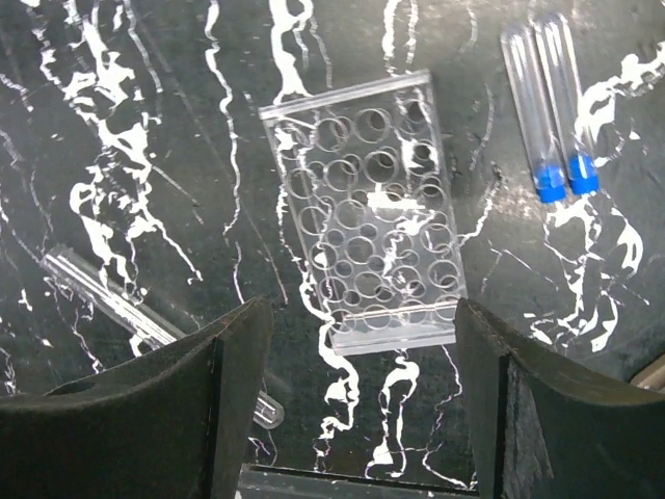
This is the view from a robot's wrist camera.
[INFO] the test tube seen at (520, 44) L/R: right
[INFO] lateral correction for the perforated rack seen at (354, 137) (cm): left: 0.6
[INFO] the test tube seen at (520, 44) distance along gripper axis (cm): 12.2
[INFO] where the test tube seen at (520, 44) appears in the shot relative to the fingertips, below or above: above
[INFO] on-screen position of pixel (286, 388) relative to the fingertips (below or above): below
